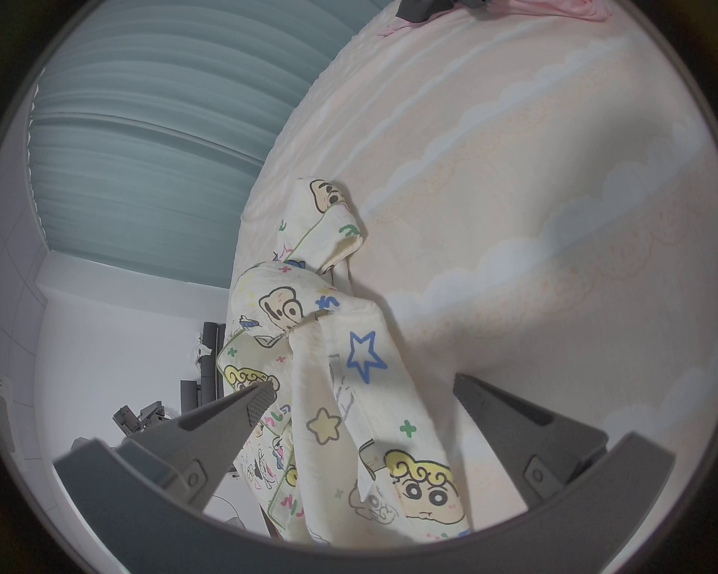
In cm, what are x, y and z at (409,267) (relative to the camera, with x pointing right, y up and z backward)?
(2.5, 1.0, -9.5)

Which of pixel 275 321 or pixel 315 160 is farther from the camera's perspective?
pixel 315 160

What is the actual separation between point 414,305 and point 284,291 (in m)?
0.075

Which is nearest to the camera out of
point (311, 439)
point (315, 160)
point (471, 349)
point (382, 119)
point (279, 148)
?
point (471, 349)

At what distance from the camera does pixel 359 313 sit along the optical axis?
10.3cm

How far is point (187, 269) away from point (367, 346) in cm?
239.4

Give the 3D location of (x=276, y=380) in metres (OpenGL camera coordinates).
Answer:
(-0.071, -0.081, -0.149)

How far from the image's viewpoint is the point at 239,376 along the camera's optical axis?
139 millimetres

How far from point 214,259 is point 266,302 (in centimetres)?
209.5

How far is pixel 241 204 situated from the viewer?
1283 millimetres

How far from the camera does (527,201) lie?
55mm

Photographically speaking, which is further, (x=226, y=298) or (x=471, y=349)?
(x=226, y=298)

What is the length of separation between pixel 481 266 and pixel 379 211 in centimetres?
7.4

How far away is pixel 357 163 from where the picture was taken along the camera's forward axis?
15.0cm

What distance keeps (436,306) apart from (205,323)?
243.1 centimetres

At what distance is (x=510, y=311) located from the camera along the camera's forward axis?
2.26 inches

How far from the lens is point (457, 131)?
81mm

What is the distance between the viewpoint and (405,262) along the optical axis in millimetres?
97

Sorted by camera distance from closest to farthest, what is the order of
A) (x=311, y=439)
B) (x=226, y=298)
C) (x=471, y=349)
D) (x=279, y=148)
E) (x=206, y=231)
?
(x=471, y=349) → (x=311, y=439) → (x=279, y=148) → (x=206, y=231) → (x=226, y=298)

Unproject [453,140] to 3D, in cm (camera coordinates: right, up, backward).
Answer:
(5.2, 8.0, -8.3)

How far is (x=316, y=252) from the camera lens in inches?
5.48

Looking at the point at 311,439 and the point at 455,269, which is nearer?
the point at 455,269

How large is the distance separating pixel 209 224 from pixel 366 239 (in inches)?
71.21
